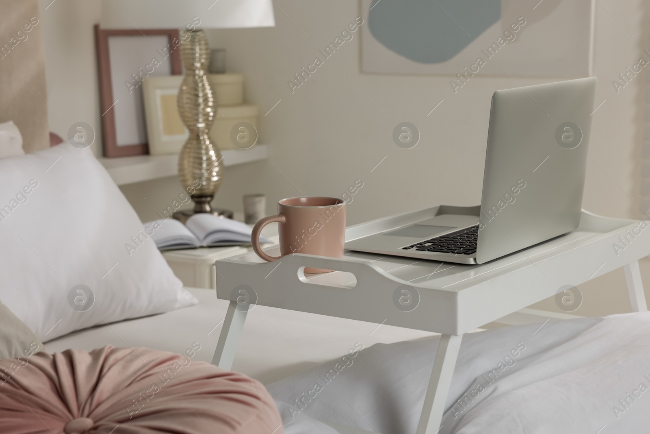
1. From end to end, how long is the laptop near x=511, y=180? Round it. Write numbers in words.
One foot
2. More than 0.9 feet wide: is that true of the pink ceramic mug near x=306, y=228?
No
3. If you measured straight from the open book near x=199, y=233 to the laptop near x=511, y=180 with a ruler, what would you get? Round it. Write numbers in words.
Four feet
4. Distance of the pink ceramic mug near x=306, y=228 from the lens? Round it. Write numbers in words.
Five feet
